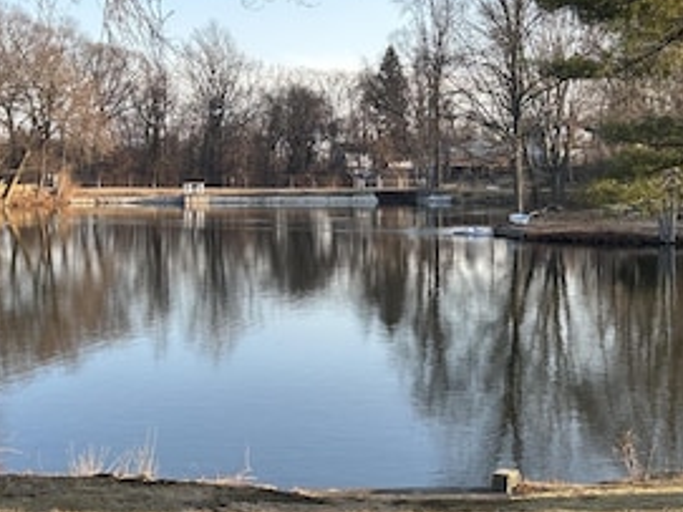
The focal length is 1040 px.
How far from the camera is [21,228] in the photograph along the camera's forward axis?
4668cm

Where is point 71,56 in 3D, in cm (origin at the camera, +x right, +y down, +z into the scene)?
(-1317, -978, 5139)

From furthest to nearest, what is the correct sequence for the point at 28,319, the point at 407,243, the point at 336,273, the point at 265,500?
1. the point at 407,243
2. the point at 336,273
3. the point at 28,319
4. the point at 265,500

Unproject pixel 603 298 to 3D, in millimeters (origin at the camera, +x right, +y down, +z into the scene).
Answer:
(5983, 972, 23384)

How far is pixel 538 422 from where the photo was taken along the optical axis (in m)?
12.5

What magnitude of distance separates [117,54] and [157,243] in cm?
3044

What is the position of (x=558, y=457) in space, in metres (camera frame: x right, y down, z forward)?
(2.31, 2.14, 10.94)

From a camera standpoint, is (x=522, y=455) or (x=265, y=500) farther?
(x=522, y=455)

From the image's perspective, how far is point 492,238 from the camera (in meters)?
40.7

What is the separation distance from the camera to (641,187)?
823 centimetres

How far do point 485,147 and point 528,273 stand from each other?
1858 inches

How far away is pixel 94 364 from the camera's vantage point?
1582 cm

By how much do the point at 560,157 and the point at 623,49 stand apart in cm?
4269

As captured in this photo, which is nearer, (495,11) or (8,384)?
(8,384)

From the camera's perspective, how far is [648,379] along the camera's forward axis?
1473cm

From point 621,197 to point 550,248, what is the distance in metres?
28.3

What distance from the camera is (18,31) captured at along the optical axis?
5421 cm

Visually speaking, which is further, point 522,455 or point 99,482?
point 522,455

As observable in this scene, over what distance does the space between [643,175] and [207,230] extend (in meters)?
38.0

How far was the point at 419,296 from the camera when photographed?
24438 millimetres

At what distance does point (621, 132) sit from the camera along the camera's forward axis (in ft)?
27.6

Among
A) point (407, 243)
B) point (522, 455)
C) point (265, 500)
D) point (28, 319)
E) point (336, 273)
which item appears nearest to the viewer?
point (265, 500)

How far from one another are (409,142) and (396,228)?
103 feet
